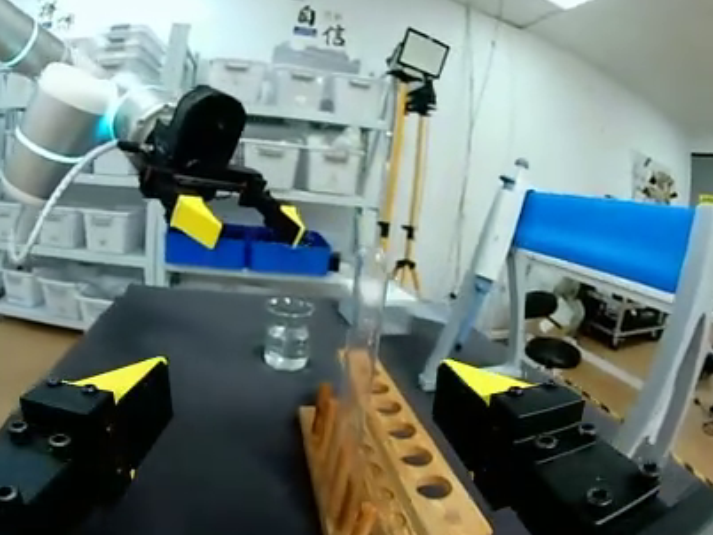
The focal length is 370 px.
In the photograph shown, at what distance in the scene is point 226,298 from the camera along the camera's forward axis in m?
0.723

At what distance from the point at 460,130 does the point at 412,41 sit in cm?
115.5

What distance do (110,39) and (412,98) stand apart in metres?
1.764

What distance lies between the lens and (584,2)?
1.849 m

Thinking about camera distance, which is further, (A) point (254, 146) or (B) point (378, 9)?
(B) point (378, 9)

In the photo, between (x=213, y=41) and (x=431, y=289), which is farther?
(x=431, y=289)

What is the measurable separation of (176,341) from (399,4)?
2776 millimetres

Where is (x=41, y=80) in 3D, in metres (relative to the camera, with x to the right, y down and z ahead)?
(-0.342, -0.202, 0.263)

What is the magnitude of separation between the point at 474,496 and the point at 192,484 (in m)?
0.239

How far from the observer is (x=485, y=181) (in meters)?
2.739

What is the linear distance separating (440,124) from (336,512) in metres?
2.682

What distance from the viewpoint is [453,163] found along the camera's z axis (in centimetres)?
262.9

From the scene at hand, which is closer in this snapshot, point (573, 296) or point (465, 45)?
point (465, 45)

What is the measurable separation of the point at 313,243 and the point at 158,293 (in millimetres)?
1534

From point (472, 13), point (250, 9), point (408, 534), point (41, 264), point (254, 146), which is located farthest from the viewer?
point (472, 13)

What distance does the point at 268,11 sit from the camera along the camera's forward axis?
203.7 cm

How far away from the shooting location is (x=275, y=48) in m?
2.112

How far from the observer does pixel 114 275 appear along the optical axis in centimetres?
192.3

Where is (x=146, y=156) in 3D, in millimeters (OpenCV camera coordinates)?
(-213, -111, 327)

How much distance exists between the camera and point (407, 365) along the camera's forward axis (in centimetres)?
54.1

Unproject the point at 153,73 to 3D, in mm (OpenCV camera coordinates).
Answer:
(-1131, -1096, 1685)

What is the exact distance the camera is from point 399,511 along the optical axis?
0.245 meters

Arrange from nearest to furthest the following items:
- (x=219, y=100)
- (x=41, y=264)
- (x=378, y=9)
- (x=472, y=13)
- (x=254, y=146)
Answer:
1. (x=219, y=100)
2. (x=254, y=146)
3. (x=41, y=264)
4. (x=378, y=9)
5. (x=472, y=13)
